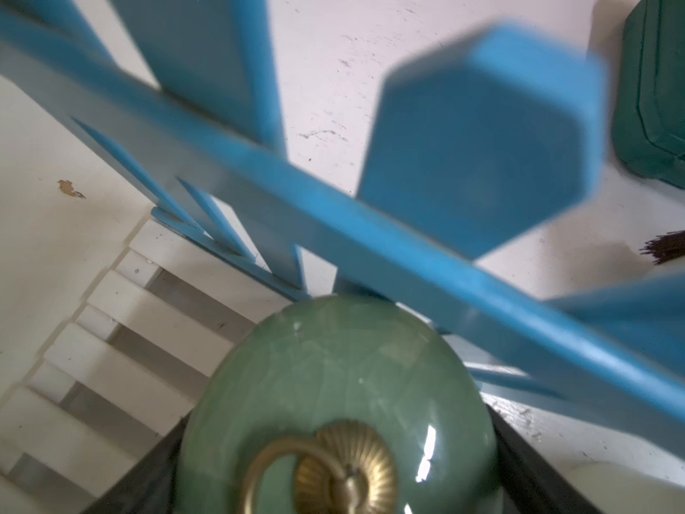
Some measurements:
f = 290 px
Could you estimate how far pixel <650, 59> is from the camera?
a) 22.9 centimeters
b) 12.0 centimeters
Answer: a
Could you estimate how far pixel <671, 189> is from the camera?
a) 23.6 centimeters
b) 10.8 centimeters
Answer: a
Could you estimate how far pixel <524, 470> is from the camera?
a) 13.4 centimeters
b) 3.5 centimeters
c) 6.8 centimeters
d) 1.8 centimeters
Answer: c
Could you estimate how far pixel <560, 443> is from the camera?
a) 17.4 centimeters
b) 11.5 centimeters
Answer: a
